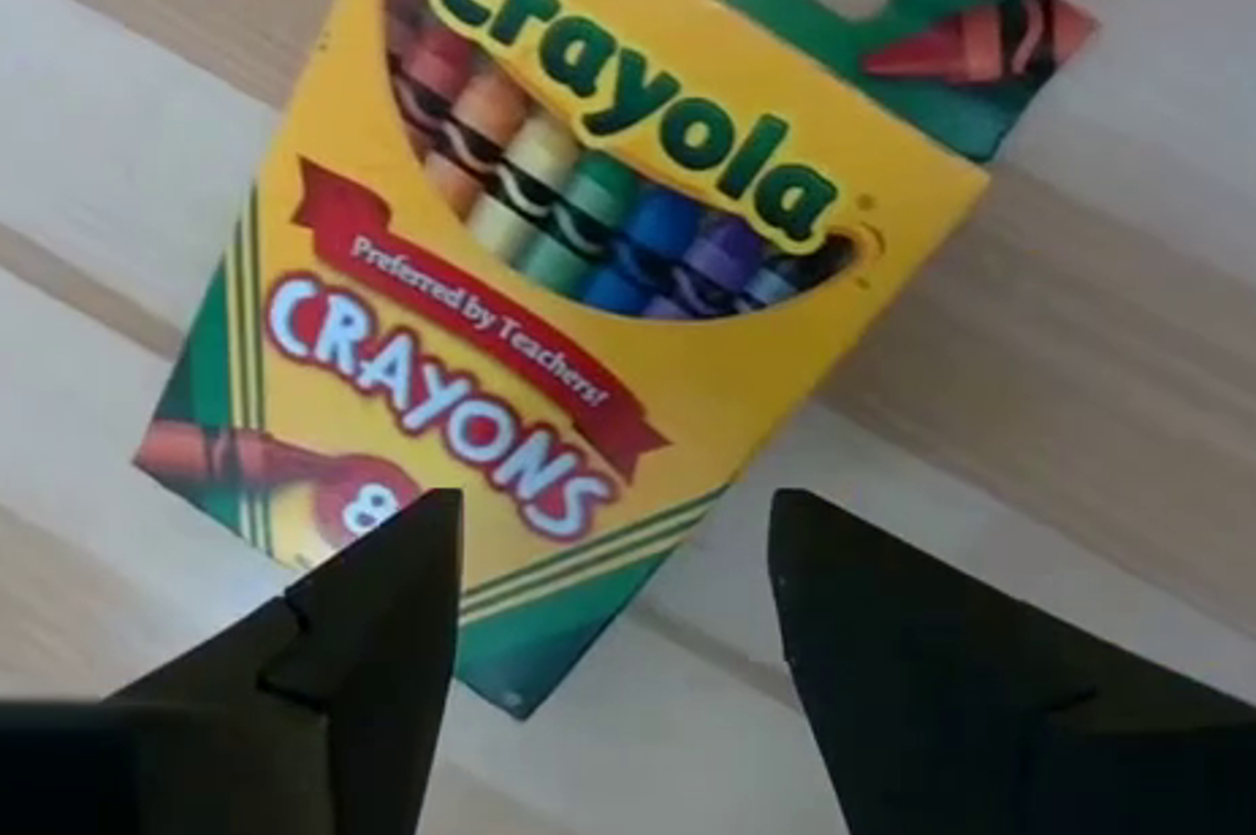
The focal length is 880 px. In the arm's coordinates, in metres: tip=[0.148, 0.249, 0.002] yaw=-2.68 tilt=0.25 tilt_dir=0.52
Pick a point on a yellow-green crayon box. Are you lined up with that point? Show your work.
Yellow-green crayon box: pixel (573, 261)
Where the gripper would land: (622, 514)
Gap right in the image ≈ -0.007 m
Gap up in the image ≈ 0.033 m
Image right, in the arm's axes = (cos(yaw), sin(yaw)) = (cos(-2.68), sin(-2.68)) = (-0.895, -0.445)
Image up, in the arm's axes = (-sin(yaw), cos(yaw)) = (0.445, -0.895)
Move = gap right × image right + gap up × image up = -0.007 × (-0.895, -0.445) + 0.033 × (0.445, -0.895) = (0.021, -0.026) m
Goal = tip + move = (0.148, 0.249) + (0.021, -0.026) = (0.169, 0.223) m
Distance to move = √(0.021² + (-0.026)²) = 0.033 m
Lined up (within 0.02 m)? 0.033 ≥ 0.02, so no
